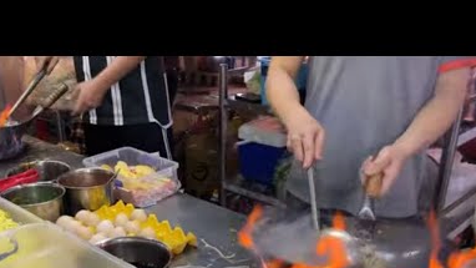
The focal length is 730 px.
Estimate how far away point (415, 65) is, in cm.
176.2
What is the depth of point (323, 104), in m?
1.906
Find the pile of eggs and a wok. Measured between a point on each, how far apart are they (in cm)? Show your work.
Pile of eggs: at (106, 226), depth: about 167.8 cm
Wok: at (380, 238), depth: about 145.2 cm
Gap across the image: about 57.1 cm
Depth gap = 167.8 - 145.2 = 22.6 cm
Distance = sqrt(gap across the image^2 + depth gap^2) = sqrt(57.1^2 + 22.6^2) = 61.4 cm
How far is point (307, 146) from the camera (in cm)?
160.8
